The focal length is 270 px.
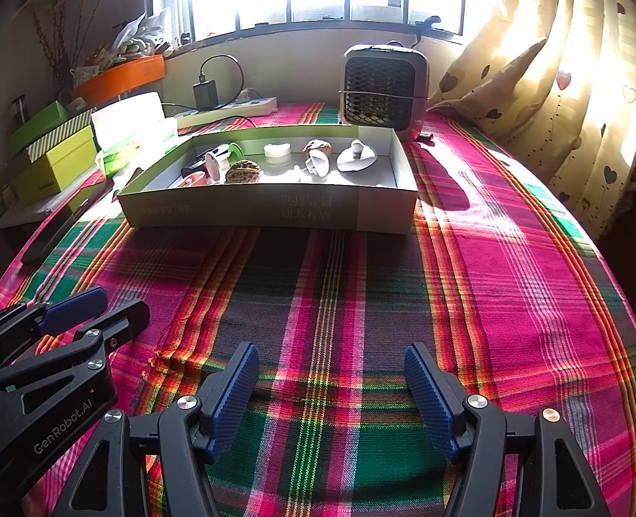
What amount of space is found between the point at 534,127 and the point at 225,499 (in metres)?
0.830

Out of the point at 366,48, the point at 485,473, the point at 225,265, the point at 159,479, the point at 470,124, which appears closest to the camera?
the point at 485,473

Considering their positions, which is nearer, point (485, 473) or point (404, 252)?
point (485, 473)

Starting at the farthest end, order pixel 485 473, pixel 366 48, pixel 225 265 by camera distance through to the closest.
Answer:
1. pixel 366 48
2. pixel 225 265
3. pixel 485 473

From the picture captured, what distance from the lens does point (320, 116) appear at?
0.454 m

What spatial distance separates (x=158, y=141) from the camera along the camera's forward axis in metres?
0.338

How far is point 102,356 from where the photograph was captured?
79 mm

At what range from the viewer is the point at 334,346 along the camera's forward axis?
0.411 feet

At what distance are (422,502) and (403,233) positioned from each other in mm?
161

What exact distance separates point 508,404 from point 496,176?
0.274m

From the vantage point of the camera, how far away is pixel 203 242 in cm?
18.9

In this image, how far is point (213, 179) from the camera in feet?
0.845

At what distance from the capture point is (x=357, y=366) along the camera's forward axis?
4.59 inches

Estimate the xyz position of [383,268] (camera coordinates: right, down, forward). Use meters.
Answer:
(0.040, 0.006, 0.162)

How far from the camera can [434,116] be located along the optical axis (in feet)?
1.643

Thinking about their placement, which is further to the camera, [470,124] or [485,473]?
[470,124]

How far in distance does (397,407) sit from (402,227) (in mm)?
118

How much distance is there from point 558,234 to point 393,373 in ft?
0.741

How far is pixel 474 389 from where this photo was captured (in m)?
0.101

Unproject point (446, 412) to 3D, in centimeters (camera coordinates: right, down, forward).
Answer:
(3.8, 4.5, 6.5)

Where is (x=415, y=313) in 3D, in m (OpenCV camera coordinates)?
(0.051, 0.029, 0.136)

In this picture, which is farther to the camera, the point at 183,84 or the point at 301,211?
the point at 183,84
